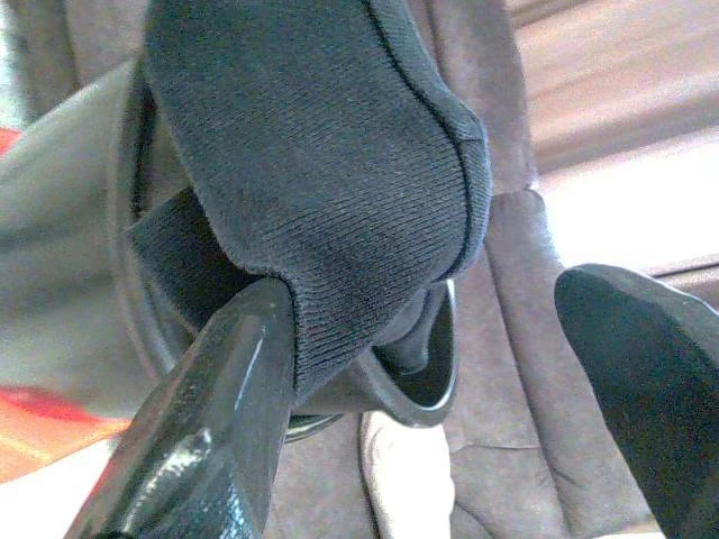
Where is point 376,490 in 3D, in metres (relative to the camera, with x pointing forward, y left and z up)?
(0.769, -0.031, -0.383)

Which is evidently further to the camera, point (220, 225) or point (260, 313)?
point (220, 225)

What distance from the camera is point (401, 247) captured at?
11.3 cm

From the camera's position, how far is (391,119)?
0.12 metres

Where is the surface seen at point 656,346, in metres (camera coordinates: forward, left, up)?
(0.074, -0.049, -0.013)

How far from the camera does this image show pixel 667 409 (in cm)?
7.2

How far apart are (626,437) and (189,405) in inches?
3.01

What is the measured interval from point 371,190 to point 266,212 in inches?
1.08

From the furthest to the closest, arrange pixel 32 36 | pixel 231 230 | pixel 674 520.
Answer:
pixel 32 36
pixel 231 230
pixel 674 520

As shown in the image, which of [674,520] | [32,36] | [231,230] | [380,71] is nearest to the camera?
[674,520]

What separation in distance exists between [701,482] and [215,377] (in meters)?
0.07

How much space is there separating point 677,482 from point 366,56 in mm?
116

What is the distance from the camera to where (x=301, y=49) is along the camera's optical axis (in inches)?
4.91

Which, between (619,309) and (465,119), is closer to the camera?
(619,309)

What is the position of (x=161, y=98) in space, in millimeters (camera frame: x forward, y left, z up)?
(120, 53, 44)

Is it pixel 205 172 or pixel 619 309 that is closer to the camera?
pixel 619 309

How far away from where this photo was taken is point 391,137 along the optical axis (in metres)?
0.12

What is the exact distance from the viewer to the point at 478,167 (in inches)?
4.54

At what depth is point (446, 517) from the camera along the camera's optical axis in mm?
787

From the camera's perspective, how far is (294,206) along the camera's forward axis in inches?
4.12

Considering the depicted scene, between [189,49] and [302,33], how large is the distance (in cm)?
3.1

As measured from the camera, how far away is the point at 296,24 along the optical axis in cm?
12.6

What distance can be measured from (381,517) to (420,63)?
814 millimetres
